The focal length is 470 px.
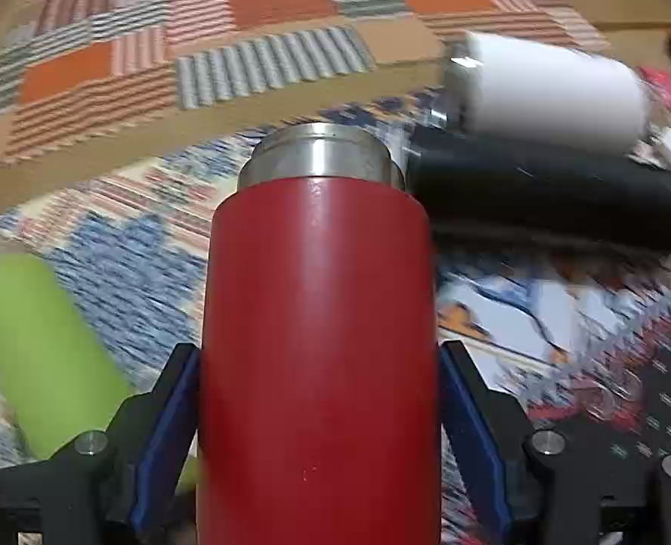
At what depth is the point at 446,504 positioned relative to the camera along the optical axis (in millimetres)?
207

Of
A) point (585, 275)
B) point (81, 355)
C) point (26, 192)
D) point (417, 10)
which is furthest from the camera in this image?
point (417, 10)

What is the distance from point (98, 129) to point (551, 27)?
0.802 metres

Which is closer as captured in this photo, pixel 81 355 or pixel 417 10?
pixel 81 355

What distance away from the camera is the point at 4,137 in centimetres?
56.2

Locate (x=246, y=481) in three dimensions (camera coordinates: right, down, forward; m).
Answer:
(-0.018, 0.043, 0.086)

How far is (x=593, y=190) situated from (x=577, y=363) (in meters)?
0.099

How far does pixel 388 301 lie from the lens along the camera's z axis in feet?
0.326

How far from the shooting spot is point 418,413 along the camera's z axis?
9.6 cm

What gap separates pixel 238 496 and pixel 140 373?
177mm

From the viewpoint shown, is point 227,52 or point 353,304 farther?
point 227,52

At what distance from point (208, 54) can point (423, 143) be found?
0.540m

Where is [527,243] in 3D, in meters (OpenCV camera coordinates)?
(0.122, -0.017, 0.278)

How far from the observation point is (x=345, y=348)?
9.2cm

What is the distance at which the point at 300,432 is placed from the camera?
0.284 ft

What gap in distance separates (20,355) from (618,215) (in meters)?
0.321

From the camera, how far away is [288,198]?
0.103m

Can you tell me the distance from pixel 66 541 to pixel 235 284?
0.215 feet

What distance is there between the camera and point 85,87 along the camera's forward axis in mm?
608

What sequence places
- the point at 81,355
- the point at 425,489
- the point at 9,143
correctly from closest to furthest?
1. the point at 425,489
2. the point at 81,355
3. the point at 9,143

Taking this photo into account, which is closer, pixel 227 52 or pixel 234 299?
pixel 234 299

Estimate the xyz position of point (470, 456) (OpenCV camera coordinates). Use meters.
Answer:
(0.026, 0.037, 0.084)

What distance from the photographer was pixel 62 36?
0.677 metres
